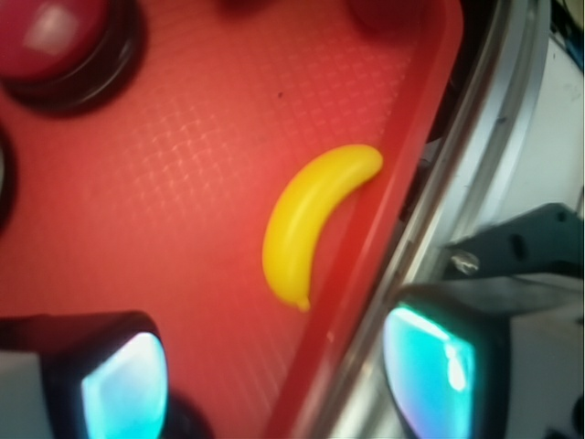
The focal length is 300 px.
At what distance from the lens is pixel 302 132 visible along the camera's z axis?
0.541 feet

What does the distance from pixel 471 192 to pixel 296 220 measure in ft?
0.283

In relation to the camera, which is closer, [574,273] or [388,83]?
[574,273]

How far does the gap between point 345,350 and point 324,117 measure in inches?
4.87

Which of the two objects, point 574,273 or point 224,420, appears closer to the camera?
point 574,273

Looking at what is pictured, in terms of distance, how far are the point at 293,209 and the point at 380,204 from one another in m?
0.045

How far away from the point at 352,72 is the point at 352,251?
3.98 inches

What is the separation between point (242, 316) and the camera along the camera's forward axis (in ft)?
0.525

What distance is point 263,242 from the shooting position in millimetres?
161

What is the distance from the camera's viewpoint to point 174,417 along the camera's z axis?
146 mm

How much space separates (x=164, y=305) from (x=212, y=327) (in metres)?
0.028

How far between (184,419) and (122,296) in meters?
0.071

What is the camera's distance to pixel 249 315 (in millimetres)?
160

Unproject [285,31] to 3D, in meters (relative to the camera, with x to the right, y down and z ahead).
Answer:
(0.004, -0.109, 0.166)

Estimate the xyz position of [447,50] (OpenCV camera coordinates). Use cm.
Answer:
(9.3, -9.5, 15.6)

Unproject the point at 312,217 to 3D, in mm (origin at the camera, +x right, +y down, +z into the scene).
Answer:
(16, -3, 145)

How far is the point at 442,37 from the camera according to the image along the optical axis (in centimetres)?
15.7

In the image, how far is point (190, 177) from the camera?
160mm

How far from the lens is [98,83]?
0.485ft

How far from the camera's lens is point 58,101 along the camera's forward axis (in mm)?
146
